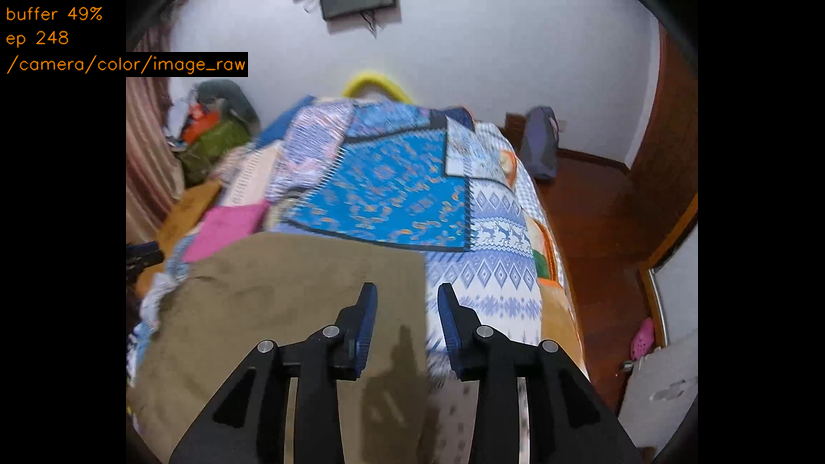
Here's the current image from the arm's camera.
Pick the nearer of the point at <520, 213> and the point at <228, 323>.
the point at <228, 323>
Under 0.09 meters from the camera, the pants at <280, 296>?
no
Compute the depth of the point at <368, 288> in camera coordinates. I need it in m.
0.111 meters
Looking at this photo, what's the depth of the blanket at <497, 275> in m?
0.223 meters
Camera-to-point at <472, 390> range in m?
0.151 meters
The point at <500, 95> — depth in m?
1.055 meters
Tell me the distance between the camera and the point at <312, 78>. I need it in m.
1.046 meters
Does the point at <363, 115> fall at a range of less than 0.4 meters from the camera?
no
